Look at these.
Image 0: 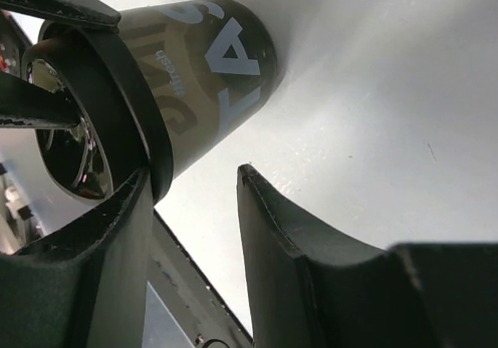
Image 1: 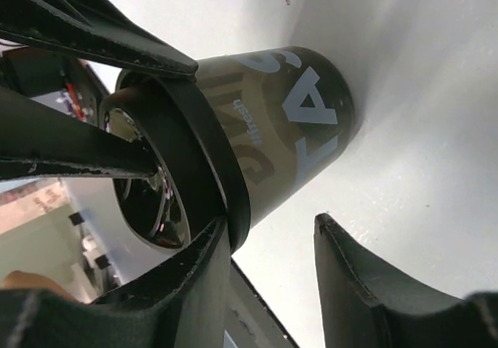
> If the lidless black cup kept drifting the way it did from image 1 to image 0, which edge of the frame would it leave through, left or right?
left
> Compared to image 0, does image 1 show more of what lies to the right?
no
